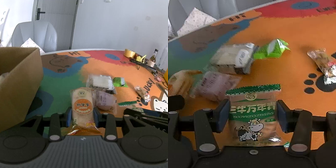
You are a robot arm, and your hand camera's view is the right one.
Prompt: Tell me: pixel <272, 66> or the green cow-printed packet near <254, 113>, which is nearer the camera?
Response: The green cow-printed packet near <254, 113>

Prompt: Roughly how far is pixel <245, 81> from the green cow-printed packet near <254, 113> in the actual scene?
Response: 0.112 meters

Prompt: From where this photo was taken, how far away is pixel <283, 159>?
Response: 0.054 meters

Prompt: Please determine whether pixel <245, 81> is closer to the camera than pixel <287, 130>.
Response: No

